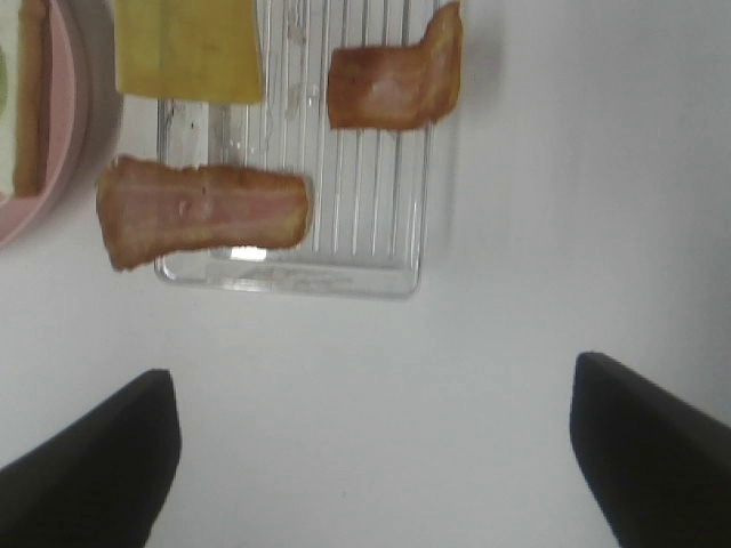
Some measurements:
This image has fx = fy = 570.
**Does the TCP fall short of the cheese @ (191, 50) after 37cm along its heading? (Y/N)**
N

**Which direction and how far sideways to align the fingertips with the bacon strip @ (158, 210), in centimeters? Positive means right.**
-9.3

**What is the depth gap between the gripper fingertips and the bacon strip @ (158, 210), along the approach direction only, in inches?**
6.2

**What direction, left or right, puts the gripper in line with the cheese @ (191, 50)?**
left

